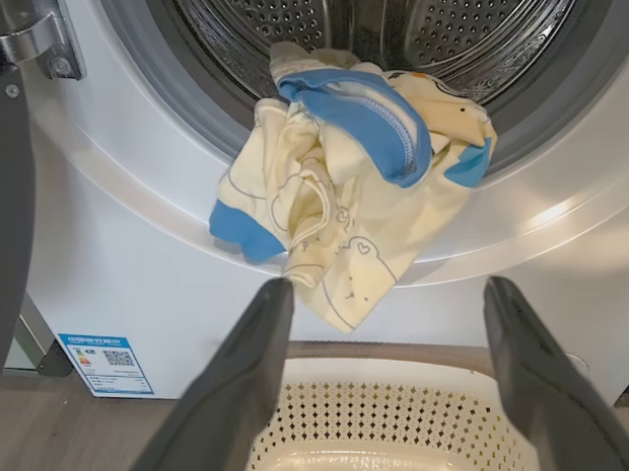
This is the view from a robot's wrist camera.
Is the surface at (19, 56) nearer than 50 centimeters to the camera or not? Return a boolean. true
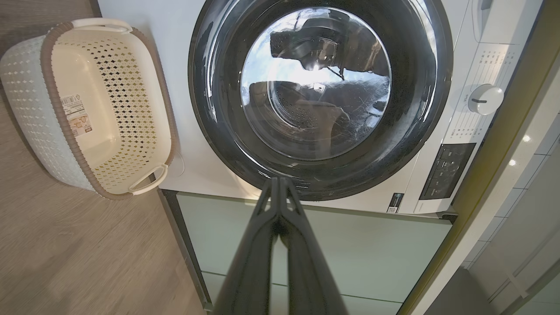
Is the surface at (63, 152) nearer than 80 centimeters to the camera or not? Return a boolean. true
